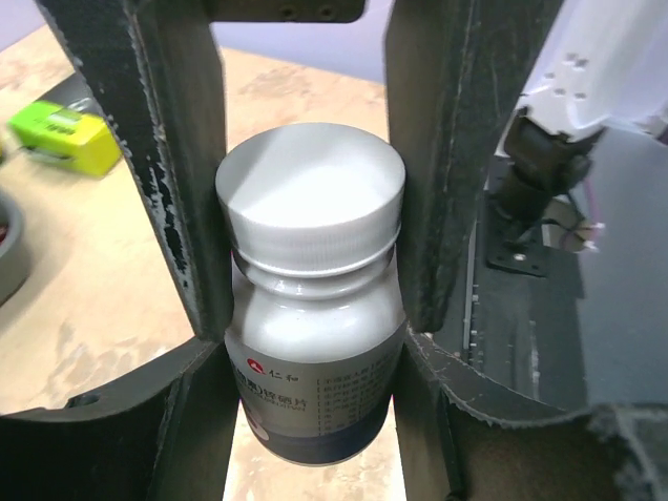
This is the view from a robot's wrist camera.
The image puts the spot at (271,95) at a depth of 63.6cm.
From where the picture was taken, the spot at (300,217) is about 7.3cm away.
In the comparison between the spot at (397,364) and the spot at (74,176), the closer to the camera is the spot at (397,364).
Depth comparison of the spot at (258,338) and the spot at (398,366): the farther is the spot at (398,366).
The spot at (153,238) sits 44.7cm from the camera.
